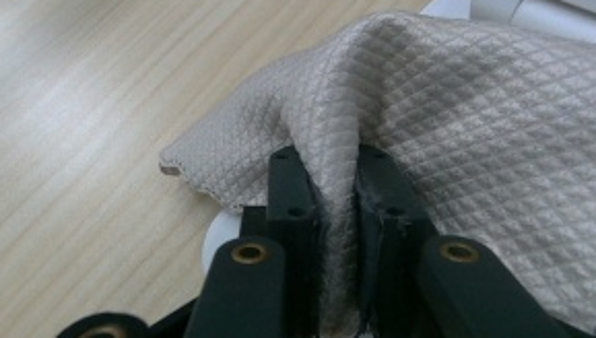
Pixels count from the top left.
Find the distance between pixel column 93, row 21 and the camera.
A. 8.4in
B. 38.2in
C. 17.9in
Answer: A
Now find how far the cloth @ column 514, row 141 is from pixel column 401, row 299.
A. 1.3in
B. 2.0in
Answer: A
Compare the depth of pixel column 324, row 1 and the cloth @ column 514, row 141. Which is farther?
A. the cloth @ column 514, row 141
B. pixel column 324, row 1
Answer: B
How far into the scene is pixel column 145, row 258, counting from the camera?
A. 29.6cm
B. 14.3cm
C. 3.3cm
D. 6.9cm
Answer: B
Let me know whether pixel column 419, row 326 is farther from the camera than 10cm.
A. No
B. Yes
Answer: A
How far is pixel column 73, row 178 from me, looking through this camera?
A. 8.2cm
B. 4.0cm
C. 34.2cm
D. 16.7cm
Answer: D
